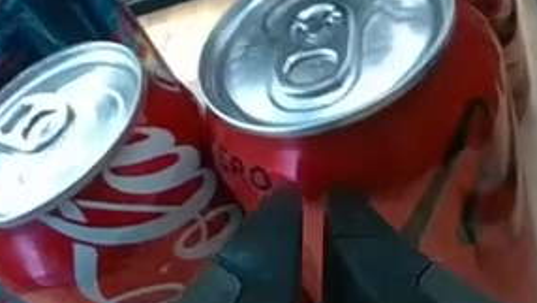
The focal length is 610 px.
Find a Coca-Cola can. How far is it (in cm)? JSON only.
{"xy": [47, 136], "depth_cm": 13.2}
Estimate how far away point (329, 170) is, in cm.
10.9
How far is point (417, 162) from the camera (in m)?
0.107
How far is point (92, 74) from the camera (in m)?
0.144
